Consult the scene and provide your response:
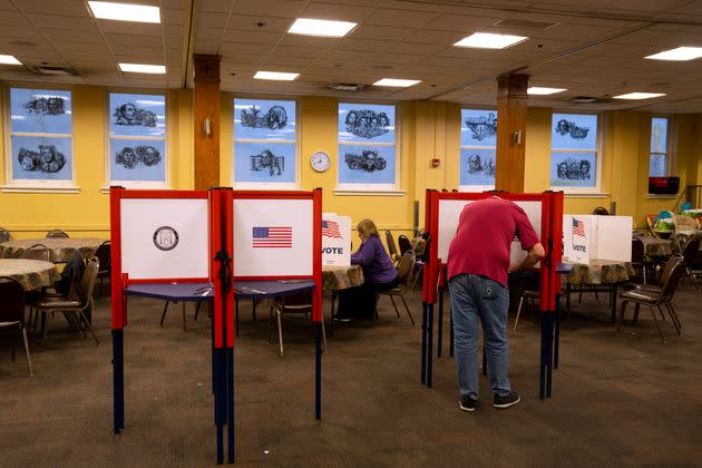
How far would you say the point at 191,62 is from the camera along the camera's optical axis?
880 centimetres

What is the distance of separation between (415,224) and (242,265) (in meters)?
9.04

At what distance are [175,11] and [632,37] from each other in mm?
4936

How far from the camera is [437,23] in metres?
6.71

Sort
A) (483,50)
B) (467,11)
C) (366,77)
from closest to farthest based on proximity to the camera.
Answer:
(467,11) → (483,50) → (366,77)

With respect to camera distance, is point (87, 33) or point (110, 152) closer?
point (87, 33)

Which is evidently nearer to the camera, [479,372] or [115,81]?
[479,372]

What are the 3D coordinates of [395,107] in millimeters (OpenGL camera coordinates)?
(861, 2473, -12516)

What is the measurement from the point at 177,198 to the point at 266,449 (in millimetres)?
1438

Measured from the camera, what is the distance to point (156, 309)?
7.61 metres

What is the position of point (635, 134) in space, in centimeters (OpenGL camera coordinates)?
(612, 214, -1376)

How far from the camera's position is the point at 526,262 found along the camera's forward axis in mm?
4137

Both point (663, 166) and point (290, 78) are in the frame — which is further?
point (663, 166)

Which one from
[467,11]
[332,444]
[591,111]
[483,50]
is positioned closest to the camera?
[332,444]

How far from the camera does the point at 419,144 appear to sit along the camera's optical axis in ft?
40.3

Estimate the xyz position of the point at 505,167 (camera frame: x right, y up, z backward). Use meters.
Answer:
(2.35, 1.01, -9.76)

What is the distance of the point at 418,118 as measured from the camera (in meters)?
12.3

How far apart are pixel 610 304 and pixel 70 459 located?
6.56m

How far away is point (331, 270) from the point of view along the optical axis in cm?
601

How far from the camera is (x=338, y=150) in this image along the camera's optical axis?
39.8 feet

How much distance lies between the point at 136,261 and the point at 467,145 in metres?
10.3

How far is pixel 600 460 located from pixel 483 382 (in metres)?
1.40

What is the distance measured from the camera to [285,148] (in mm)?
11883
